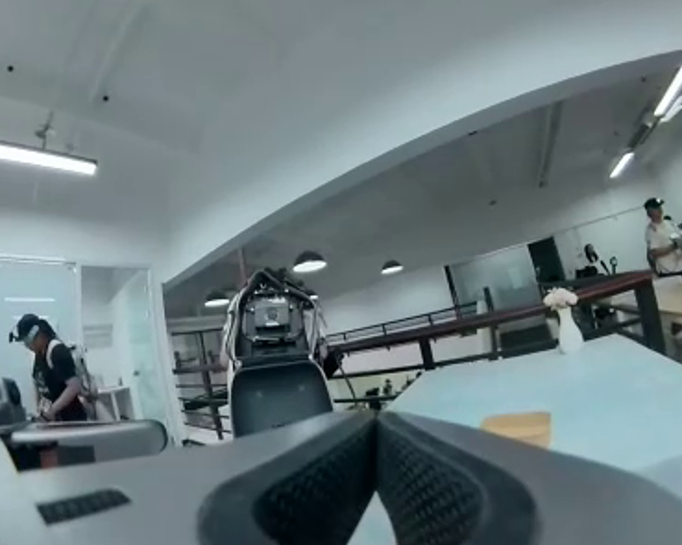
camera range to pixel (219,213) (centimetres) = 288
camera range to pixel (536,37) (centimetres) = 118
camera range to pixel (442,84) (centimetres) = 154
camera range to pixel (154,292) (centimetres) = 349
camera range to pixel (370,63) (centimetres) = 189
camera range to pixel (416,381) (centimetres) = 128
